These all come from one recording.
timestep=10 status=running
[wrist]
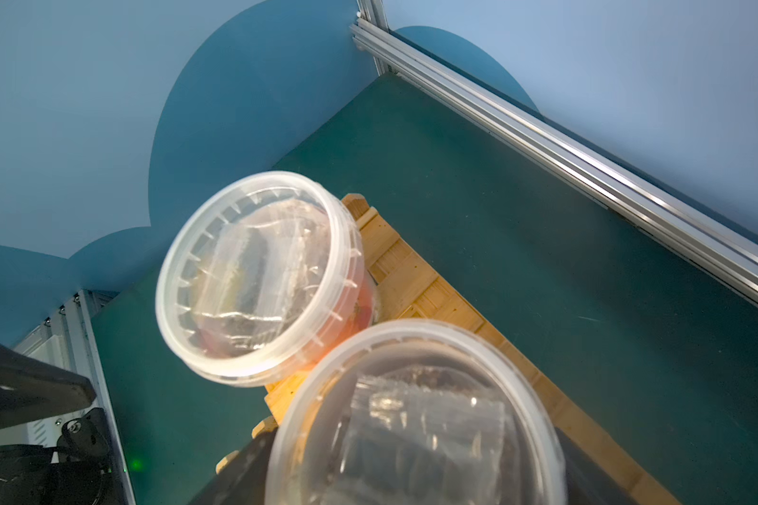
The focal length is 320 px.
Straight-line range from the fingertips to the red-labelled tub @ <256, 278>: 6.9 centimetres.
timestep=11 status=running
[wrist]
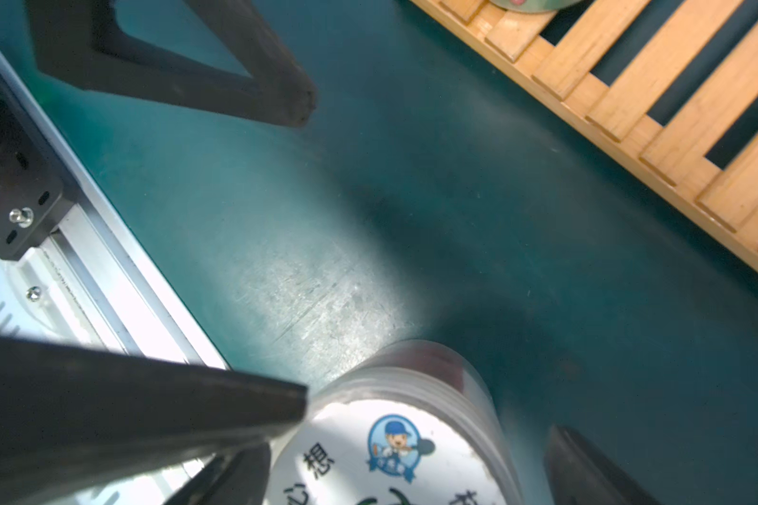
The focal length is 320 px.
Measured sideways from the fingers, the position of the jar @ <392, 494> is 0.4 centimetres to the left.
